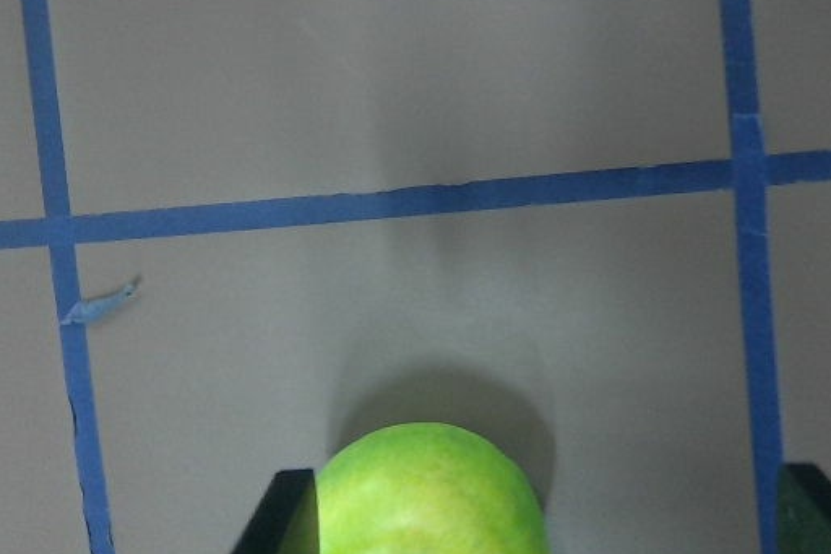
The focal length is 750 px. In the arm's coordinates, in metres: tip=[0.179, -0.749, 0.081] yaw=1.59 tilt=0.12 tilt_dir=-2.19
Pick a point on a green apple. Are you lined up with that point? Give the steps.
Green apple: at (430, 514)
Going straight down, the gripper lands at: (548, 370)
Error right in the picture ≈ -0.031 m
Error up in the picture ≈ -0.023 m
Picture right, in the arm's axes = (cos(yaw), sin(yaw)) = (cos(1.59), sin(1.59)) = (-0.019, 1.000)
Picture up, in the arm's axes = (-sin(yaw), cos(yaw)) = (-1.000, -0.019)
Move = error right × picture right + error up × picture up = -0.031 × (-0.019, 1.000) + (-0.023) × (-1.000, -0.019) = (0.024, -0.031) m
Target = tip + move = (0.179, -0.749) + (0.024, -0.031) = (0.203, -0.780) m
Distance to move = √(0.024² + (-0.031)²) = 0.039 m
Lined up (within 0.02 m)? 0.039 ≥ 0.02, so no
